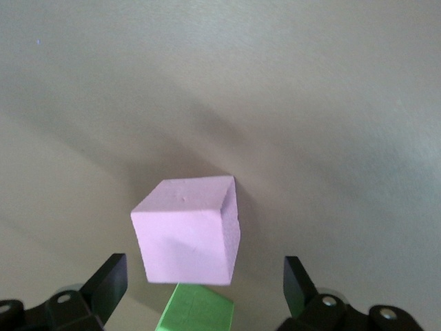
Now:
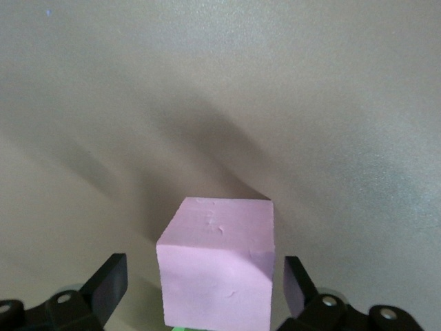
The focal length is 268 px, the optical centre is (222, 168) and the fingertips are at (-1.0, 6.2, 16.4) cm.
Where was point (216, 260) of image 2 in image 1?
[178, 221]
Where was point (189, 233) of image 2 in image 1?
[157, 203]
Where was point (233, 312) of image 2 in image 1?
[198, 265]
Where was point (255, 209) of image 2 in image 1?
[216, 183]
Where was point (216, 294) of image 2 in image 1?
[182, 250]
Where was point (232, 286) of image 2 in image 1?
[193, 242]
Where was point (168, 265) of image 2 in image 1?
[142, 229]
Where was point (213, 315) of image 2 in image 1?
[182, 268]
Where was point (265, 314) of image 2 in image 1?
[222, 264]
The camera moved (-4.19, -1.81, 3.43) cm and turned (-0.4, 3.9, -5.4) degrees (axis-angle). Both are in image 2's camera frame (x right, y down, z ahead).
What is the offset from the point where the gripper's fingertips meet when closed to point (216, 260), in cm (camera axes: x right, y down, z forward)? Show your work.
Match in image 1: (178, 221)
Lens distortion: small
With the camera's turn undone = (178, 221) rotated by (0.4, -3.9, 5.4) degrees = (154, 215)
Shift in x = 154 - 216 = -62 px
Pixels from centre = 154 - 222 = -68 px
Depth = (focal length * move right - pixels from centre * move ahead) / shift = (268 * (-4.19) - (-68) * 3.43) / (-62) = (-1122.92 - (-233.24)) / (-62) = -889.68 / (-62) = 14.3 cm
Right of the camera = (x - centre x) * depth / focal length = (216 - 222) * 14.3 / 268 = -0.3 cm
Down from the camera = (y - centre y) * depth / focal length = (260 - 168) * 14.3 / 268 = 4.9 cm
Offset = (right, down, depth) - fingertips = (-0.3, 4.9, 14.3) - (-1.0, 6.2, 16.4) = (0.7, -1.3, -2.1) cm
Between the fingers? maybe
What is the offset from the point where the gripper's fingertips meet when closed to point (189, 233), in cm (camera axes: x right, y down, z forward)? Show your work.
Match in image 1: (157, 203)
Lens distortion: small
With the camera's turn undone = (157, 203) rotated by (0.4, -3.9, 5.4) degrees = (134, 195)
Shift in x = 134 - 189 = -55 px
Pixels from centre = 134 - 222 = -88 px
Depth = (focal length * move right - pixels from centre * move ahead) / shift = (268 * (-4.19) - (-88) * 3.43) / (-55) = (-1122.92 - (-301.84)) / (-55) = -821.08 / (-55) = 14.9 cm
Right of the camera = (x - centre x) * depth / focal length = (189 - 222) * 14.9 / 268 = -1.8 cm
Down from the camera = (y - centre y) * depth / focal length = (233 - 168) * 14.9 / 268 = 3.6 cm
Offset = (right, down, depth) - fingertips = (-1.8, 3.6, 14.9) - (-1.0, 6.2, 16.4) = (-0.8, -2.6, -1.5) cm
Between the fingers? no
